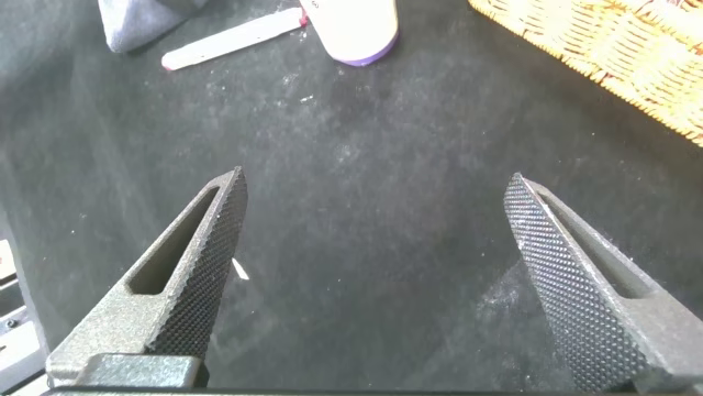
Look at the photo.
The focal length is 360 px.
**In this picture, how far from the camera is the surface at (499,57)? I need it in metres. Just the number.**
0.256

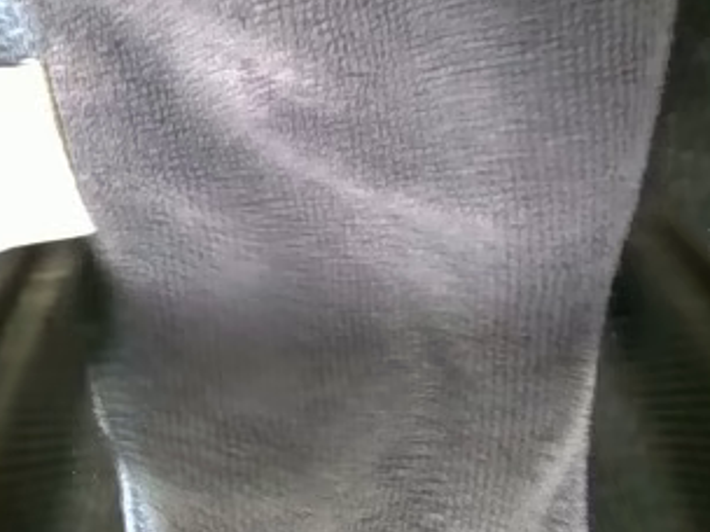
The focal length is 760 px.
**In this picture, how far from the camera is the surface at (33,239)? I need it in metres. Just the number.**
0.107

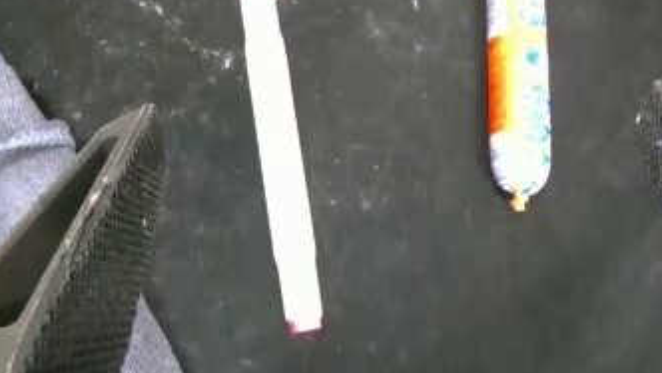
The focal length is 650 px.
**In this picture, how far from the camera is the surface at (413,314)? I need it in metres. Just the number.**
0.281

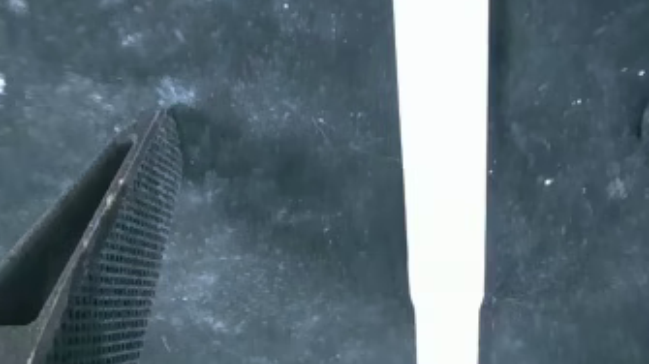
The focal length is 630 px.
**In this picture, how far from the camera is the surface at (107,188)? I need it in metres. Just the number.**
0.099

